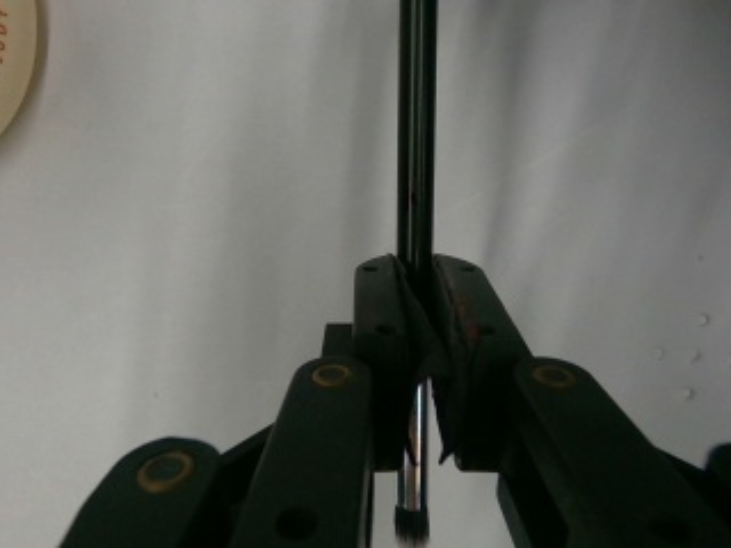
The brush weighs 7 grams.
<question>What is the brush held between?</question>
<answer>The brush is held between the two dark jaws of the gripper.</answer>
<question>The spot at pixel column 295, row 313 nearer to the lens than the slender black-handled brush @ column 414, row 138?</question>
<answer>no</answer>
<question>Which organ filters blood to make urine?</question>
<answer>The kidney</answer>
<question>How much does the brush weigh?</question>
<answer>7 grams</answer>
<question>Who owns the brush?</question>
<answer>The photo doesn't show who owns the brush, so I can't tell.</answer>
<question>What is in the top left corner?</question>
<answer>It is part of a cream-coloured object with a rounded edge and reddish markings.</answer>
